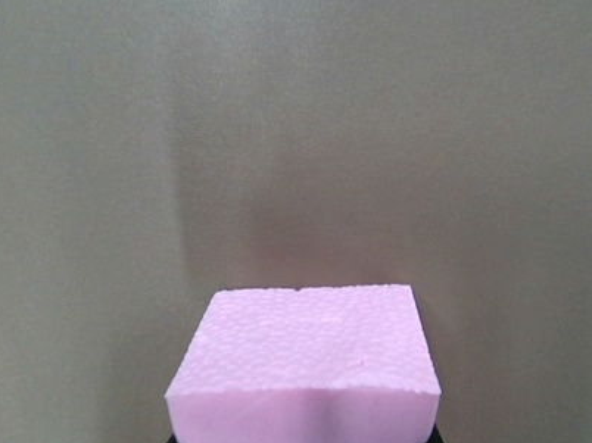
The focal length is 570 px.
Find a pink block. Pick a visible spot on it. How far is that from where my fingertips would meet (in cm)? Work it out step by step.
Where the fingertips would meet: pixel (310, 421), depth ≈ 16.4 cm
Pink block: pixel (304, 395), depth ≈ 11.9 cm
Ahead = object depth - fingertip depth = 11.9 - 16.4 = -4.5 cm
Right of the fingertips ≈ 0.2 cm
Down from the fingertips ≈ -2.2 cm
Total distance = √(ahead² + right² + down²) = √((-4.5)² + 0.2² + (-2.2)²) = 5.0 cm
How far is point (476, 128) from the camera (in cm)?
16.7
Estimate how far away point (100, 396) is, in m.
0.186
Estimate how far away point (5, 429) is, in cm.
18.9
